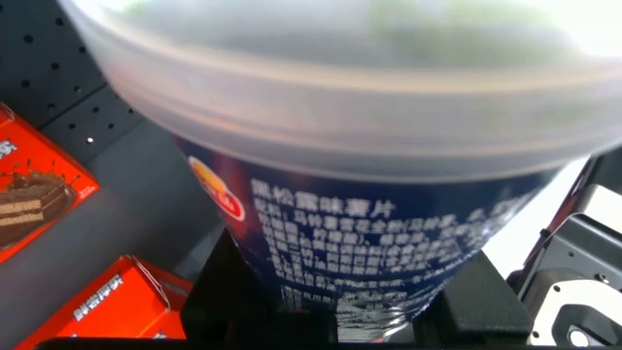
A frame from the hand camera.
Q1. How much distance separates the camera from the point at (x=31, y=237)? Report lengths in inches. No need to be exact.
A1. 11 in.

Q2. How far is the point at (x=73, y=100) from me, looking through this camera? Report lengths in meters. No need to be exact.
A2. 0.27 m.

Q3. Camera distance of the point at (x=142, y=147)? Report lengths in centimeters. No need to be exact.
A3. 32 cm.

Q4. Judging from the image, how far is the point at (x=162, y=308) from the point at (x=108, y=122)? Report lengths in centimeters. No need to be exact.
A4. 24 cm.

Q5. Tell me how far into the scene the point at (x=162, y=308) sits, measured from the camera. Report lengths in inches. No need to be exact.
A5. 6 in.

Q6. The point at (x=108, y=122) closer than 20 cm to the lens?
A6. No.

